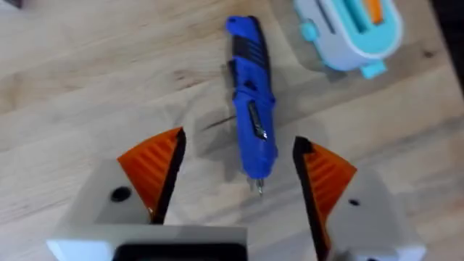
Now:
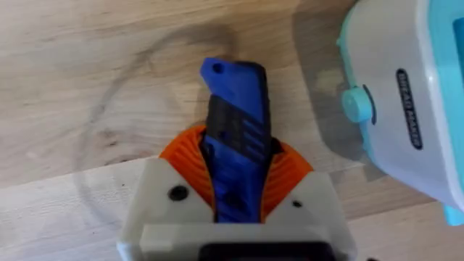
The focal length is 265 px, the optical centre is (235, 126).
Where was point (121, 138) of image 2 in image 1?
[186, 74]
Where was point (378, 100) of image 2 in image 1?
[316, 22]
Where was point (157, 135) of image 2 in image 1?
[205, 70]
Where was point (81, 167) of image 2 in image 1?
[165, 93]
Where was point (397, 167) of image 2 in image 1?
[334, 55]
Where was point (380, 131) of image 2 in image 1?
[322, 40]
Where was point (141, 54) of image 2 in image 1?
[192, 27]
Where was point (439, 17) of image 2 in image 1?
out of view
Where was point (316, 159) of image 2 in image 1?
[297, 73]
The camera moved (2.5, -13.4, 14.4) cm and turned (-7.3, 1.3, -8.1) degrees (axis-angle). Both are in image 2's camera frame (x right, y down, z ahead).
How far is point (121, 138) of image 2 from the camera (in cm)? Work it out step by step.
In image 1: (186, 74)
Lens distortion: small
Corrected for the turn = (186, 74) rotated by (7.3, -1.3, 8.1) degrees = (188, 30)
Shift in y = 30 − 138 = -108 px
Pixels from centre = 30 − 126 = -96 px
Depth = (focal length × move down − pixels from centre × move ahead) ÷ shift = (265 × (-13.4) − (-96) × 14.4) ÷ (-108) = (-3551 − (-1382.4)) ÷ (-108) = -2168.6 ÷ (-108) = 20.1 cm
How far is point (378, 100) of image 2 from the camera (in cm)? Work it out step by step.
In image 1: (316, 22)
Lens distortion: small
Corrected for the turn = (316, 22) rotated by (7.3, -1.3, 8.1) degrees = (331, -5)
Shift in y = -5 − 100 = -105 px
Pixels from centre = -5 − 126 = -131 px
Depth = (focal length × move down − pixels from centre × move ahead) ÷ shift = (265 × (-13.4) − (-131) × 14.4) ÷ (-105) = (-3551 − (-1886.4)) ÷ (-105) = -1664.6 ÷ (-105) = 15.9 cm
